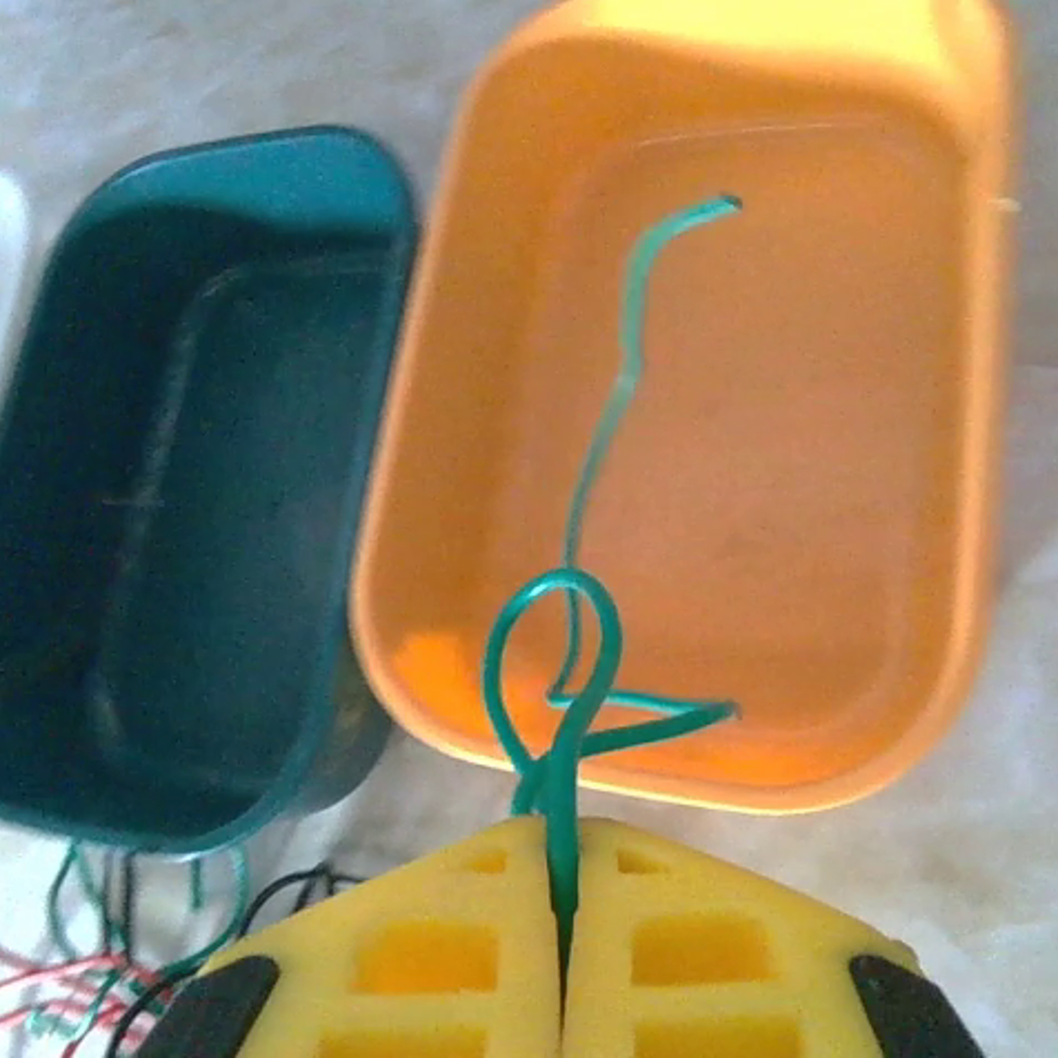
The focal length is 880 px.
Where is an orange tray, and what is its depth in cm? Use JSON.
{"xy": [792, 514], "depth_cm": 27.4}
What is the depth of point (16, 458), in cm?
32.2
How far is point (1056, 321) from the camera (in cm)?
26.5
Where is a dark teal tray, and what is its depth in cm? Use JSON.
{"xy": [150, 679], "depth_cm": 34.4}
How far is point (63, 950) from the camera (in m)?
0.328
